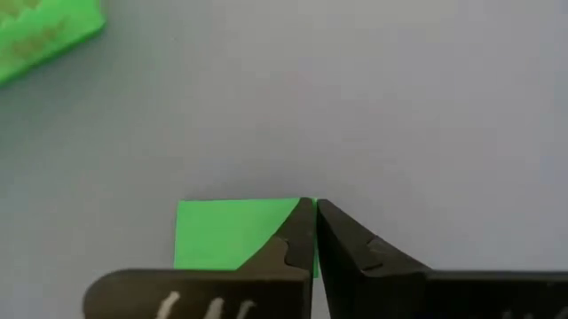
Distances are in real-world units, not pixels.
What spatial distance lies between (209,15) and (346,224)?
108 mm

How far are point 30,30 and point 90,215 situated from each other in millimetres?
80

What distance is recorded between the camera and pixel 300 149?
12.4 cm

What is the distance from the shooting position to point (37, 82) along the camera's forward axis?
4.83 inches

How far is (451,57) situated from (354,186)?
0.07 meters

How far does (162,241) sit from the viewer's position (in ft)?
0.39

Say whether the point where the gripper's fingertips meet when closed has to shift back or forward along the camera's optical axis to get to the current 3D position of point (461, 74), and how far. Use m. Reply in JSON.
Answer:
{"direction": "forward", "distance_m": 0.020}

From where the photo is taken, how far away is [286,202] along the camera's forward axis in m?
0.11

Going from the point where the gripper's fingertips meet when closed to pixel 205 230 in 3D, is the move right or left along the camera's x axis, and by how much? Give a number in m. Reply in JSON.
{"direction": "left", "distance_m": 0.042}

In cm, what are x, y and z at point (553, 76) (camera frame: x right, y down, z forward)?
(12.2, -3.8, 13.0)

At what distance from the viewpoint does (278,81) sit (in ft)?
0.41

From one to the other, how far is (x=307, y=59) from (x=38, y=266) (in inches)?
5.61

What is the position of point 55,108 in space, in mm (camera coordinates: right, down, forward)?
(-99, -22, 122)

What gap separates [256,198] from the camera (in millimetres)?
122

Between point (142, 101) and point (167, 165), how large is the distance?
0.099 feet

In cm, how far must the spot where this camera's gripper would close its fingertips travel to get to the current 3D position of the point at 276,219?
1.5

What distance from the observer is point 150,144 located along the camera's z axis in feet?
0.40

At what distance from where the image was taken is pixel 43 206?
0.389ft

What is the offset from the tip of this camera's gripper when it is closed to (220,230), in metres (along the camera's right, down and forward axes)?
(-0.036, 0.009, 0.002)

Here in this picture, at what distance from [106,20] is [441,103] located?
0.15m

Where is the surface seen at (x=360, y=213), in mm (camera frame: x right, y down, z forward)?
(32, 23, 122)

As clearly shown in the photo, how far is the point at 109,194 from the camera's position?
120 millimetres
